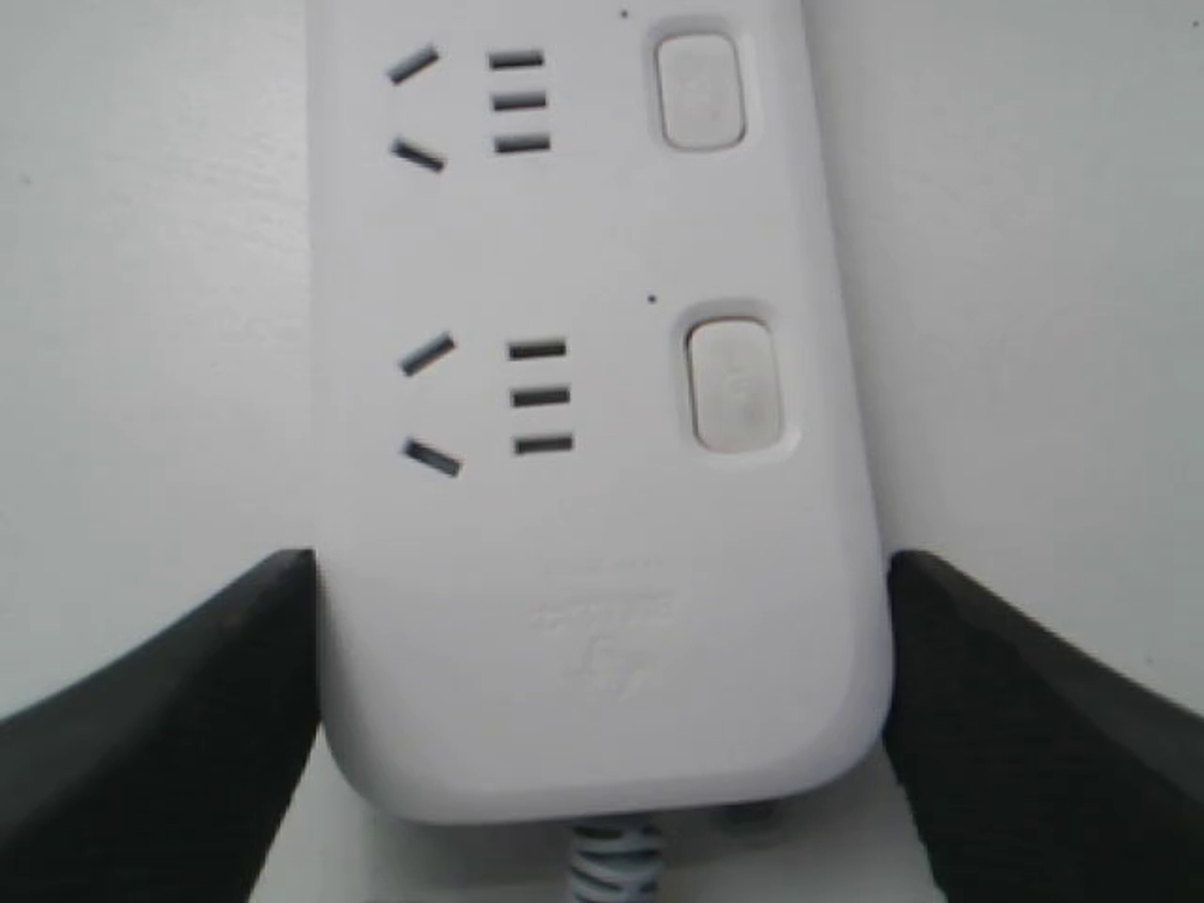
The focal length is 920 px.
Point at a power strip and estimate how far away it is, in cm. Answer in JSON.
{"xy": [599, 554], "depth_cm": 11.1}
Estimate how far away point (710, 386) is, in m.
0.115
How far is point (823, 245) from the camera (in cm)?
12.0
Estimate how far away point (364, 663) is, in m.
0.109
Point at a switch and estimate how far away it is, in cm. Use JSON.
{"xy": [734, 362], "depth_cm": 11.5}
